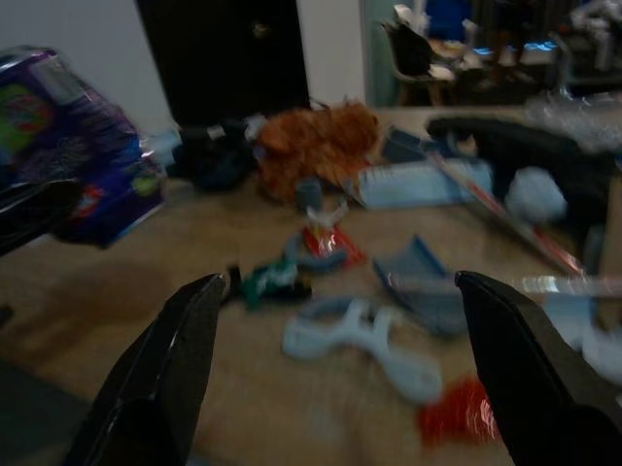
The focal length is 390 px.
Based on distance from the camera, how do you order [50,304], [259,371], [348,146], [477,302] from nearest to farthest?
[477,302] → [259,371] → [50,304] → [348,146]

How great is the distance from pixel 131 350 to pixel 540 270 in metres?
0.317

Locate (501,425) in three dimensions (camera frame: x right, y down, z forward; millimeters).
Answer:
(40, 42, 83)

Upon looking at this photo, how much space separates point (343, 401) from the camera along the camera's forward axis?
24.5cm

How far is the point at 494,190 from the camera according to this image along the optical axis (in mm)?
390

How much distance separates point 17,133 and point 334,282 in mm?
233

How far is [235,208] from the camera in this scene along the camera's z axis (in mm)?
495

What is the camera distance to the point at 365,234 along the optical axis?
38.6 centimetres

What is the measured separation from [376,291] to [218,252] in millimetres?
181

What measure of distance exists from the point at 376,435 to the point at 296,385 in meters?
0.061

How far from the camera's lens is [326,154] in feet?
1.458

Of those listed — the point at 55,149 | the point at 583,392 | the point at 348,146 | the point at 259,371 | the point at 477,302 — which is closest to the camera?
the point at 583,392

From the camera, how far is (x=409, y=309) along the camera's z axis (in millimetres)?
287

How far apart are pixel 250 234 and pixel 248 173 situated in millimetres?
95

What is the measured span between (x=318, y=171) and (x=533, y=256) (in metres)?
0.228

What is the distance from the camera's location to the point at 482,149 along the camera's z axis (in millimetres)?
395

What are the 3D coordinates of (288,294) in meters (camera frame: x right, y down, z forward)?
(-0.020, 0.054, 0.316)

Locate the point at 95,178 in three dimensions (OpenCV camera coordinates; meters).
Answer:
(-0.122, -0.028, 0.219)

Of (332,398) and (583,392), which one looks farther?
(332,398)

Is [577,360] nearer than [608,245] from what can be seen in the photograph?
Yes

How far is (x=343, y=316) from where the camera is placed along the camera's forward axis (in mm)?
288

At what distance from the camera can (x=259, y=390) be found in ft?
0.853

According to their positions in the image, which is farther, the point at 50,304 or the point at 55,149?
the point at 50,304
